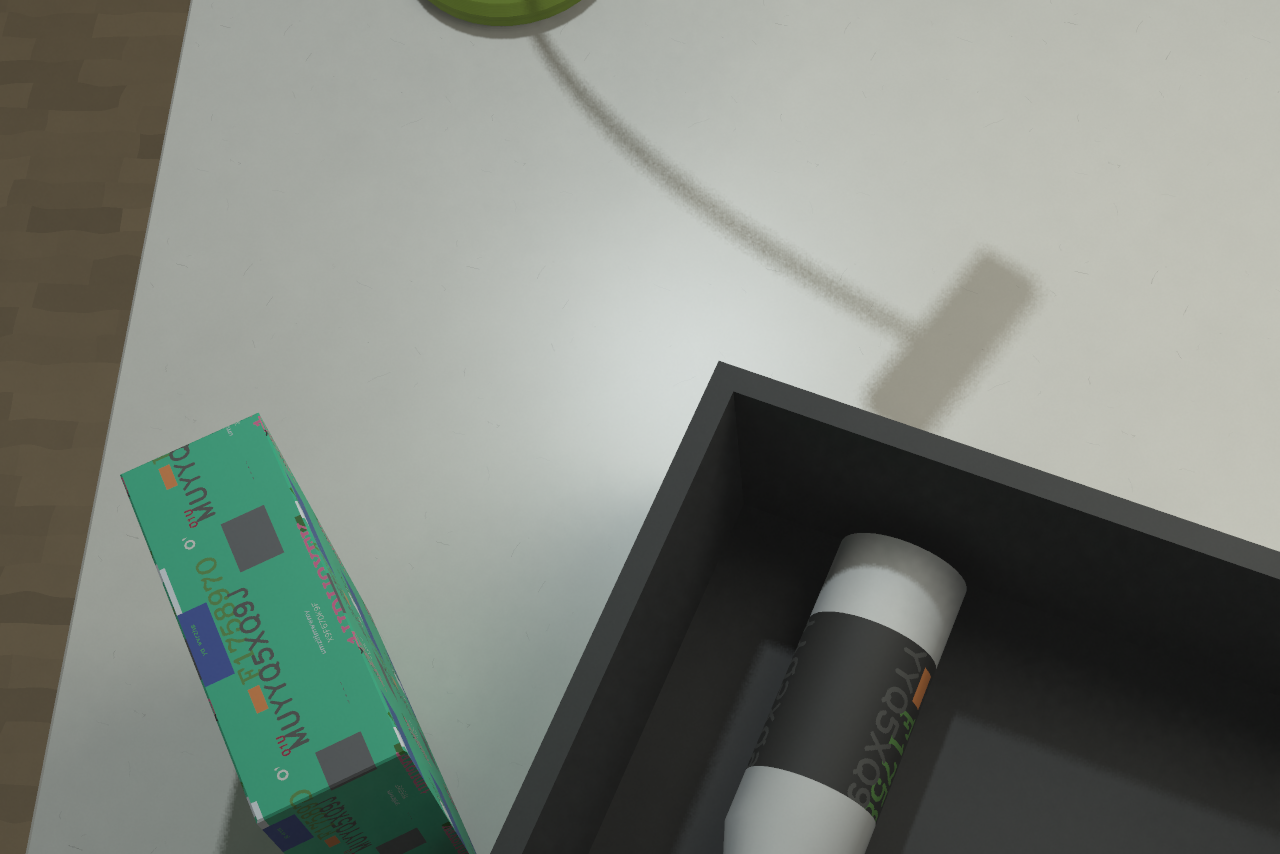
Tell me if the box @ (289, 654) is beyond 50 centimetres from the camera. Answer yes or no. yes
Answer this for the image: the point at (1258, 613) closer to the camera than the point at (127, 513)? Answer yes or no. yes
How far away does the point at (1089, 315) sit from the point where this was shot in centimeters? I'd say 100.3 centimetres.
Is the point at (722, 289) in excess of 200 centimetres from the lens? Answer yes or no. no
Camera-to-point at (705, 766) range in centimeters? Approximately 91.4 centimetres.
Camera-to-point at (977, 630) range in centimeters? Roughly 93.2 centimetres from the viewpoint.
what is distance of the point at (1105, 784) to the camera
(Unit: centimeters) That's 89.5 centimetres.
